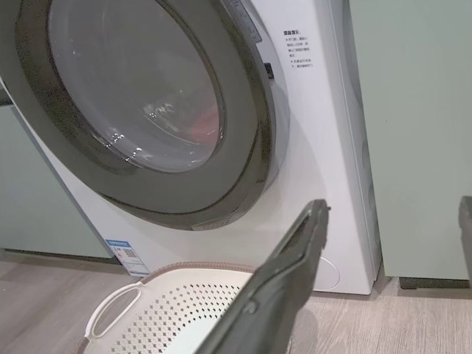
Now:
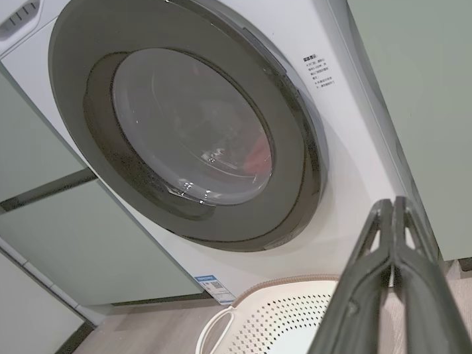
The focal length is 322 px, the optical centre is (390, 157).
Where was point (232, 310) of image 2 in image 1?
[141, 286]
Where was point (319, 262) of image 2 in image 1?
[254, 253]
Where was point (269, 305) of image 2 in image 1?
[185, 288]
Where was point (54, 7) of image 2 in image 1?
out of view
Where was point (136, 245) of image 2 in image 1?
[43, 191]
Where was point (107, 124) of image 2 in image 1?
[36, 48]
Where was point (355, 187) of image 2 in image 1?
[310, 181]
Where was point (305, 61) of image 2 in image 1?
[285, 34]
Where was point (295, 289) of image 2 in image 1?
[217, 276]
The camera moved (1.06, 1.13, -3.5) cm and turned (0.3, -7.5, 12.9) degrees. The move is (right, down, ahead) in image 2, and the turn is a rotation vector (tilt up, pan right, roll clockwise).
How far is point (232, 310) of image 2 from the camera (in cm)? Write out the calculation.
Match in image 1: (141, 286)
Lens distortion: too large to triangulate
Estimated depth ≈ 65.1 cm
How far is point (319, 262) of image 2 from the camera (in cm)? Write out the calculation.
Match in image 1: (254, 253)
Lens distortion: small
Without the rotation = (254, 253) rotated by (-0.3, 7.5, -12.9) degrees = (324, 273)
Parallax in y = 273 - 262 = 11 px
Pixels from centre = 273 - 157 = 116 px
Depth = (focal length × move down - pixels from centre × move ahead) / parallax = (322 × 1.13 - 116 × (-3.5)) / 11 = (363.86 - (-406)) / 11 = 769.86 / 11 = 70.0 cm
